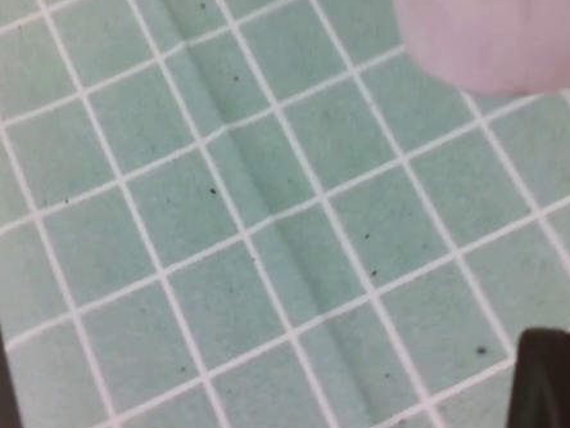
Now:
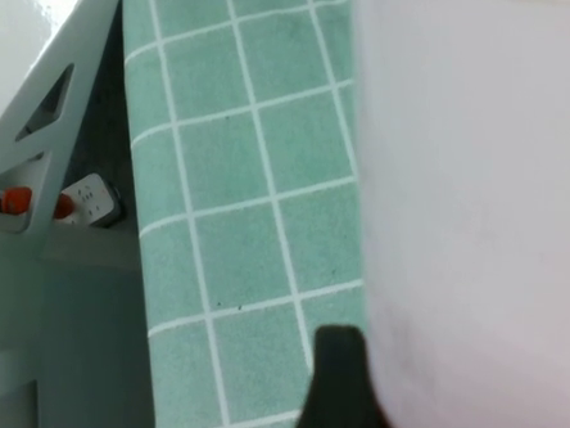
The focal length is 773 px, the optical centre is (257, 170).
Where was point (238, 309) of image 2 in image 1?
[65, 202]
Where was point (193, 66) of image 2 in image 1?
out of view
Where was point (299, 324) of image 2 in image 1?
[129, 204]
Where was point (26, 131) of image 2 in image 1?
out of view
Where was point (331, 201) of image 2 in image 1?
[138, 84]
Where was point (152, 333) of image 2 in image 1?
out of view
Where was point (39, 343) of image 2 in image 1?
out of view
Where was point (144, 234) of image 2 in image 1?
out of view
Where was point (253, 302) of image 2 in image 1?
[79, 193]
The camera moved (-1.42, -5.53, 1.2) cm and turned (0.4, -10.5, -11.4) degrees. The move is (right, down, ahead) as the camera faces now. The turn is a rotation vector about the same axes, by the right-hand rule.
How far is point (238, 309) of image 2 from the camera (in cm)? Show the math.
Same point in image 1: (65, 202)
Lens distortion: small
Without the rotation = (65, 202) rotated by (-0.4, 10.5, 11.4) degrees = (207, 183)
Disparity in y = 183 - 309 = -126 px
Pixels from centre = 183 - 170 = 13 px
Depth = (focal length × move down - pixels from centre × move ahead) / disparity = (773 × (-5.53) - 13 × 1.2) / (-126) = (-4274.69 - 15.6) / (-126) = -4290.29 / (-126) = 34.0 cm
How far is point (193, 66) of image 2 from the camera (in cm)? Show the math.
Same point in image 1: out of view, so can't triangulate
Depth ≈ 38.9 cm
